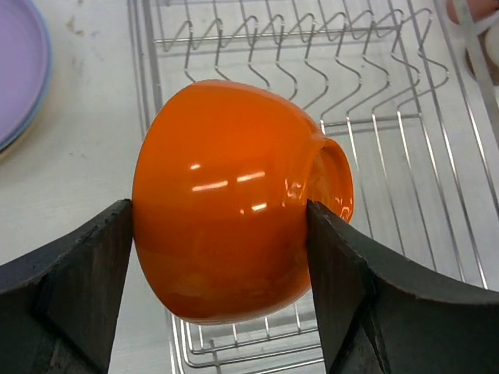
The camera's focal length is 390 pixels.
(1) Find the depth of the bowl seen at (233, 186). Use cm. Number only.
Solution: 13.2
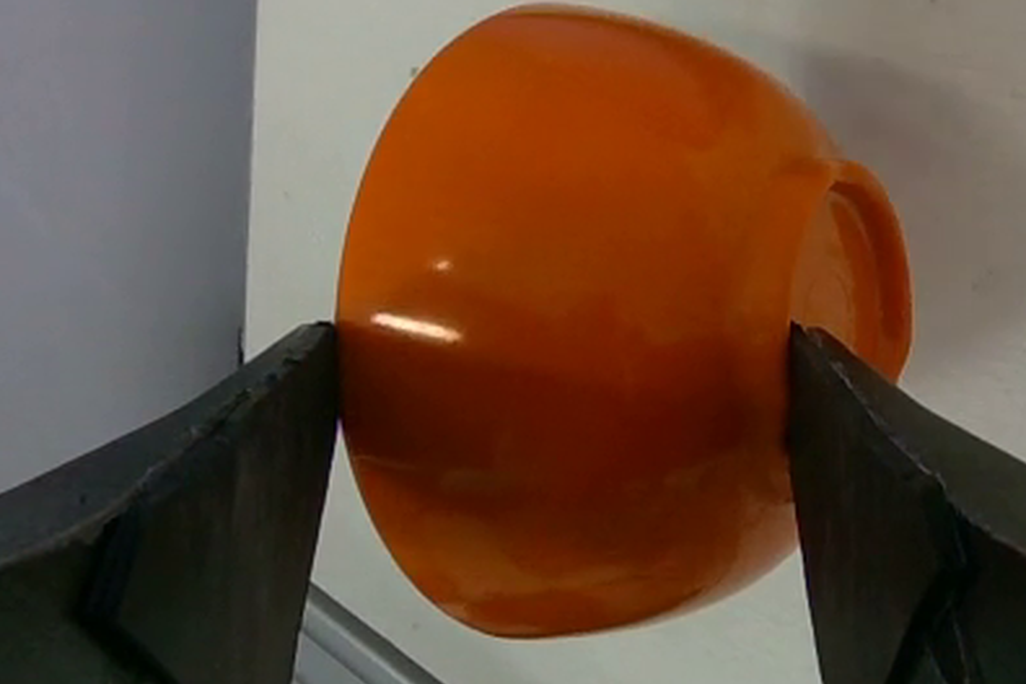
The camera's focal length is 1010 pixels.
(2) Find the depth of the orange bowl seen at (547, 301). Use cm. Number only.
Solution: 13.2
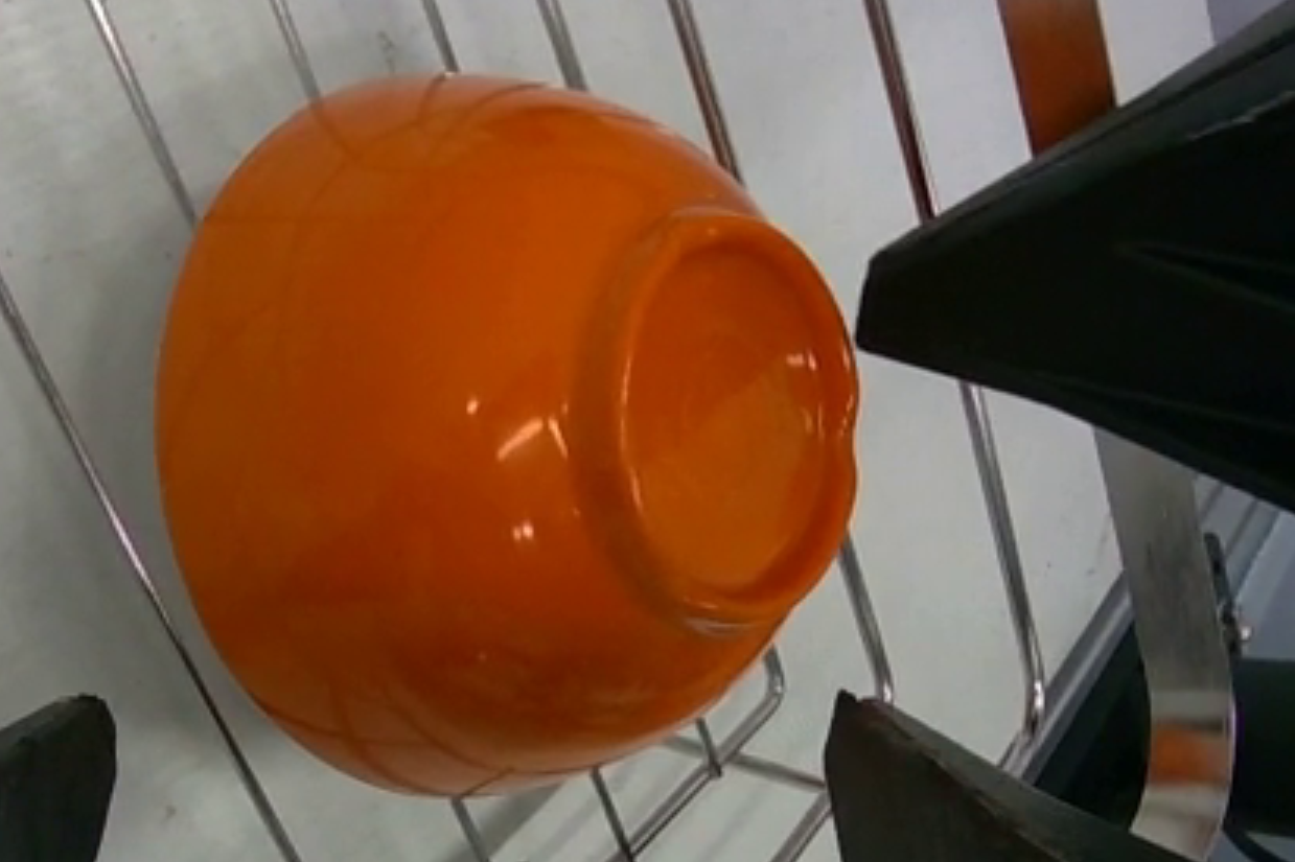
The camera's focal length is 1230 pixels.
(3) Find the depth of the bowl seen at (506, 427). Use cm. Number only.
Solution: 14.6
